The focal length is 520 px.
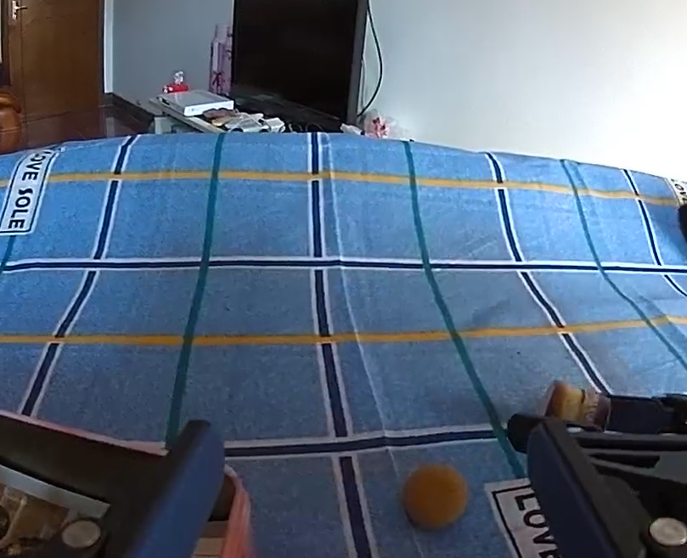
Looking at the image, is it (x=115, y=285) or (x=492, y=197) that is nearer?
(x=115, y=285)

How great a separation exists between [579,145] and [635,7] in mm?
397

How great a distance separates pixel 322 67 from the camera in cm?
161.9

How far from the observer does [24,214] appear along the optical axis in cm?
34.1

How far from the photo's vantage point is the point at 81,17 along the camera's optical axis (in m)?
3.437

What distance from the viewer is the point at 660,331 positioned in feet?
1.051

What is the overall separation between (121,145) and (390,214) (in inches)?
8.79

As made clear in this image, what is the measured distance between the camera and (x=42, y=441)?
162 millimetres

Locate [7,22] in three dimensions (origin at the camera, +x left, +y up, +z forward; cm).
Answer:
(260.6, 197.3, 301.7)

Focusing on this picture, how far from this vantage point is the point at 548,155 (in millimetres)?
1286

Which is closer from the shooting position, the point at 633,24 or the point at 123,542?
the point at 123,542

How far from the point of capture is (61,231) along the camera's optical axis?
338mm

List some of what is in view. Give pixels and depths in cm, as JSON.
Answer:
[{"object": "sofa", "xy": [3, 114], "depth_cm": 252.1}, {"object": "television", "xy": [297, 53], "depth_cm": 169.9}]

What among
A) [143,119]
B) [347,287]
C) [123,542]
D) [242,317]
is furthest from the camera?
[143,119]

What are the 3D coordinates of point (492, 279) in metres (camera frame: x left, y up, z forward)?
(-0.107, 0.000, 0.363)

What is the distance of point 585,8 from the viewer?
1.064 m

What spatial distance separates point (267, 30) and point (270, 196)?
1.678 meters

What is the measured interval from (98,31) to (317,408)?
4452 millimetres
